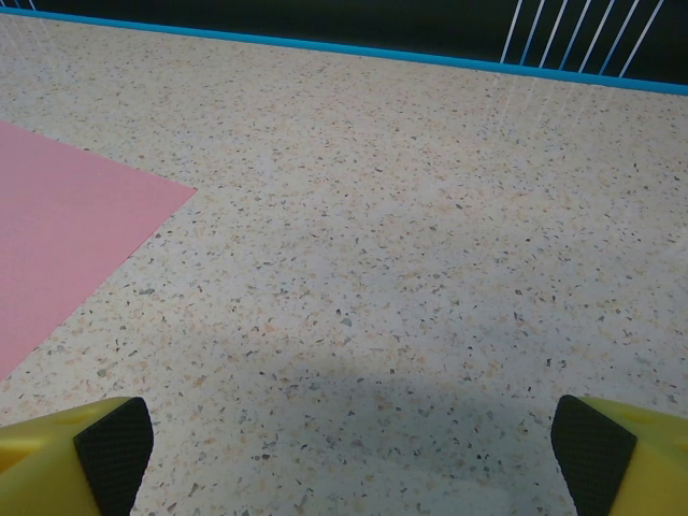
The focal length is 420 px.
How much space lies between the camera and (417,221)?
24.6 cm

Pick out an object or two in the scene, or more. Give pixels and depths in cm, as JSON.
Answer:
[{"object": "sheet", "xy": [65, 237], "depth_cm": 23.3}]

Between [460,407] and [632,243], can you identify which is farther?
[632,243]

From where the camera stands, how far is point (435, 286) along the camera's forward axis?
218mm

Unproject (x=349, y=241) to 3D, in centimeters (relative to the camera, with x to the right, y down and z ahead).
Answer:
(0.2, -1.2, 23.6)

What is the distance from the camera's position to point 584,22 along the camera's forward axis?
35.7 cm

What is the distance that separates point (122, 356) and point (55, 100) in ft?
0.812

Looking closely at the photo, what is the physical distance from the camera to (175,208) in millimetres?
249

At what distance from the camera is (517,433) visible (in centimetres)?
17.1

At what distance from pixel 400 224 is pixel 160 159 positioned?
16.5 centimetres

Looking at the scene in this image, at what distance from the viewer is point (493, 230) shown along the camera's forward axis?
0.243 meters

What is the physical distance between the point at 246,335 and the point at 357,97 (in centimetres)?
22.2

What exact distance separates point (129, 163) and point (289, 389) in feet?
0.631

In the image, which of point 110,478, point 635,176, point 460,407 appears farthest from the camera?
point 635,176

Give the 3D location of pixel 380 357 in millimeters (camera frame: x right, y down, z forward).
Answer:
(16, 43, 191)

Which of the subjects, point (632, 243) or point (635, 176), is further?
point (635, 176)

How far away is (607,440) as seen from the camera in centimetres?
7.5

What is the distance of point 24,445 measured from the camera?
2.74 inches
